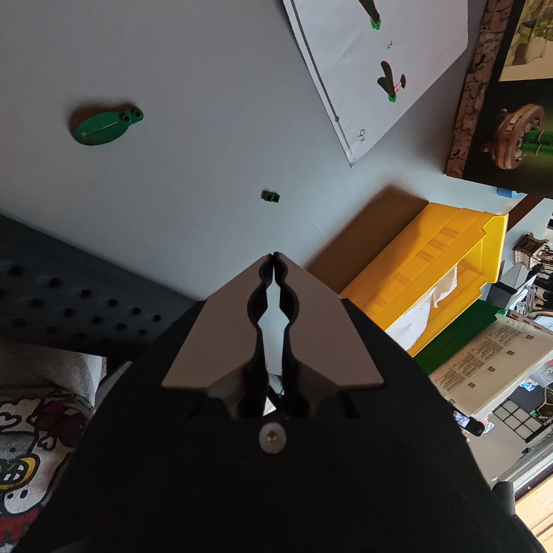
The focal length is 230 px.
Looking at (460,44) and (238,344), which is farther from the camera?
(460,44)

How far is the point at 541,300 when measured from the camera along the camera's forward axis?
3.830m

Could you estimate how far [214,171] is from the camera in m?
0.211

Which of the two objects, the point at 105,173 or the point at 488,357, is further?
the point at 488,357

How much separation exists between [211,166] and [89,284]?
0.144 meters

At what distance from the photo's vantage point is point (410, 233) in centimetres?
37.8

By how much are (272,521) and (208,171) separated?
0.225 m

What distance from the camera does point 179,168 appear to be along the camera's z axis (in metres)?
0.198

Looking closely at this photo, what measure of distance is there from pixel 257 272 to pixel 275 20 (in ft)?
0.652

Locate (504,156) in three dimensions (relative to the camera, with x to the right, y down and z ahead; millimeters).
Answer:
(283, -149, 288)

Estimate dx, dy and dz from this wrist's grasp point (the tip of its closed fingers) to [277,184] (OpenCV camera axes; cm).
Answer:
(0.3, -8.5, 9.3)

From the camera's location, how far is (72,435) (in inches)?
9.34

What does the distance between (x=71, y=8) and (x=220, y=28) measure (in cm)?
8.6

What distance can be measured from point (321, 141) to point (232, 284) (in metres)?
0.210

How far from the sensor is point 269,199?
0.812ft

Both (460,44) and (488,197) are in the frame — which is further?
(488,197)

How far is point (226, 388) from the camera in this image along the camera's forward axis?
6.6 centimetres

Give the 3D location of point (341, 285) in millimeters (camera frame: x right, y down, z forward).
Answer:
(113, 16, 405)

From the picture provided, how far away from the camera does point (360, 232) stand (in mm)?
350

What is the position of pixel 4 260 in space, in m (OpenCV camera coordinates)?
(-0.186, -0.011, 0.159)

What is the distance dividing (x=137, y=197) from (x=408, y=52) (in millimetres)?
297

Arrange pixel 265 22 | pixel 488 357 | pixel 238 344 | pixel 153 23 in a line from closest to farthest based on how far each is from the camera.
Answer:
pixel 238 344 → pixel 153 23 → pixel 265 22 → pixel 488 357

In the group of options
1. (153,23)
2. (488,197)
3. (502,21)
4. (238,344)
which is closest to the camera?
(238,344)

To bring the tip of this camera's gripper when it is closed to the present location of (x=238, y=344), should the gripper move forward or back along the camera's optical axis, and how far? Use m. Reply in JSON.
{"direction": "back", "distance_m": 0.076}

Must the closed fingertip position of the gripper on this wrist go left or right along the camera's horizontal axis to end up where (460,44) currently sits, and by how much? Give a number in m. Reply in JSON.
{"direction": "right", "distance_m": 0.203}

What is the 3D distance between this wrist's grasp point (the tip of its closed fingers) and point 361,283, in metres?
0.277

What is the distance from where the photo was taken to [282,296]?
0.108 meters
